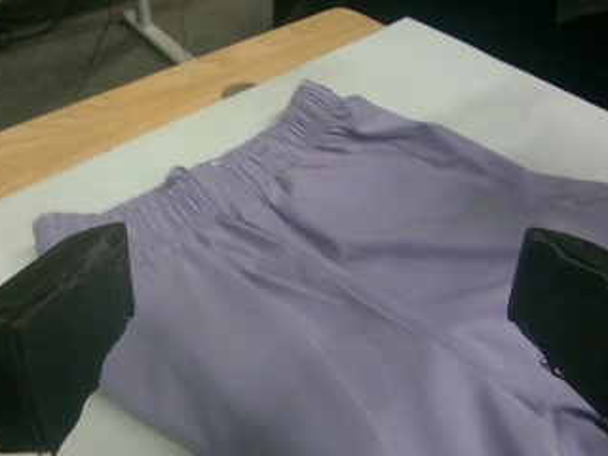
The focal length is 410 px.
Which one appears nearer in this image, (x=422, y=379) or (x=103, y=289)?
(x=103, y=289)

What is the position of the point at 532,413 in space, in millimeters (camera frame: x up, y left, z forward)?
(-97, -119, 220)

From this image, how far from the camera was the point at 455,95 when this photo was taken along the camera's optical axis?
41.2 cm

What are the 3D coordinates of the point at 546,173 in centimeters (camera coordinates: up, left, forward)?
(4.5, -20.1, 35.2)

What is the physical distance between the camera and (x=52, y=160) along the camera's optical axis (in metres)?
0.314

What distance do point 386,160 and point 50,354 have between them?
303 mm

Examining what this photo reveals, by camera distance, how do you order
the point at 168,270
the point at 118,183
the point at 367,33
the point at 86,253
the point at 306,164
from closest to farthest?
the point at 86,253, the point at 168,270, the point at 118,183, the point at 306,164, the point at 367,33

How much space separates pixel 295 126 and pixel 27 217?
0.679ft

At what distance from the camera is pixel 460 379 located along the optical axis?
0.742 feet

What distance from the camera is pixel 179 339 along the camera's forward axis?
217 millimetres

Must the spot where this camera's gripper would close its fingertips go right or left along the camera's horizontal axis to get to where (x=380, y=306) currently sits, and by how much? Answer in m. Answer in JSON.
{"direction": "right", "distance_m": 0.042}

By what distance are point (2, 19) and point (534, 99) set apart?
190.9 centimetres

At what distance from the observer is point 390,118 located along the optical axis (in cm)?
34.7

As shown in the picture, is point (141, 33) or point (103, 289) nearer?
point (103, 289)

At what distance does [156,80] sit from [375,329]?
0.318m

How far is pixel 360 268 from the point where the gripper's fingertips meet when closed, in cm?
15.4

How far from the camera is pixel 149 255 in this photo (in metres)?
0.248

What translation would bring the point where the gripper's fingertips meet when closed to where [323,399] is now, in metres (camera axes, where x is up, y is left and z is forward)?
(-0.079, -0.006, 0.094)

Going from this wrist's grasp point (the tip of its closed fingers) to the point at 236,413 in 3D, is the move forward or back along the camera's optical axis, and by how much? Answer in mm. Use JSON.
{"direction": "forward", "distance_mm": 84}

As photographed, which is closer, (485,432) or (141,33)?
(485,432)

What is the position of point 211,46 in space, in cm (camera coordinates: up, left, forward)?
(72.0, 36.6, 161.6)

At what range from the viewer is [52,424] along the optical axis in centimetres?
6.0

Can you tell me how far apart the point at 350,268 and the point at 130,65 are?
4.930 ft

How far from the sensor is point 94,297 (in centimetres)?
7.0

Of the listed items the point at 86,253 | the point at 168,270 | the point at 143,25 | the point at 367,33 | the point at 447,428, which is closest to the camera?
the point at 86,253

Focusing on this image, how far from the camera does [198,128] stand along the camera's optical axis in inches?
13.00

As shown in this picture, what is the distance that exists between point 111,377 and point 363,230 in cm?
17.6
